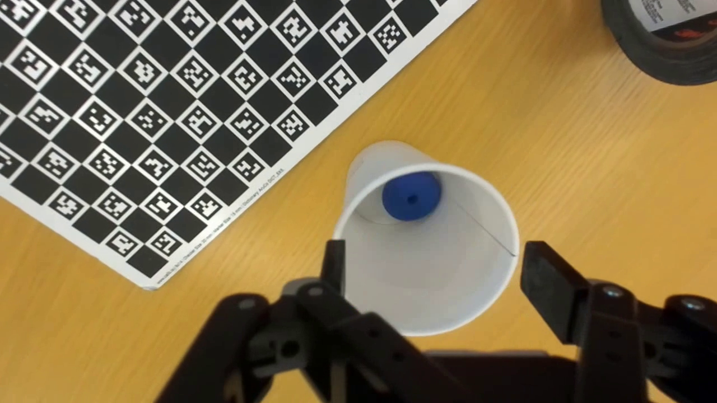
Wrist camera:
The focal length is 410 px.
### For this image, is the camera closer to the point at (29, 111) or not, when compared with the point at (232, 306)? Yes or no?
no

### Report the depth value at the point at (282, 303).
12.1 centimetres

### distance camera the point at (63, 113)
23.7 centimetres

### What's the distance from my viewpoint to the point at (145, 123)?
24.6 centimetres

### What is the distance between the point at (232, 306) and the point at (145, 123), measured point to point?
18.2 centimetres

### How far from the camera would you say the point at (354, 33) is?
24.1 centimetres

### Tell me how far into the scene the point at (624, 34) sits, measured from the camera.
24.4 centimetres

